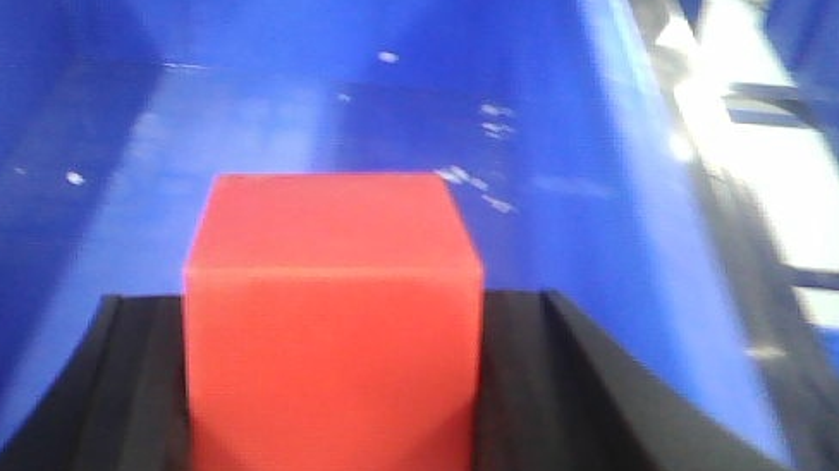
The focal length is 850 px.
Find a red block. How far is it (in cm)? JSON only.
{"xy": [336, 286], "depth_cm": 9.7}
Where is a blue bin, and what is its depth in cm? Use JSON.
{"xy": [26, 73], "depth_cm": 55.1}
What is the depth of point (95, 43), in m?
0.619
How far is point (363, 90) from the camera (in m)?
0.606
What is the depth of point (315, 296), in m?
0.097
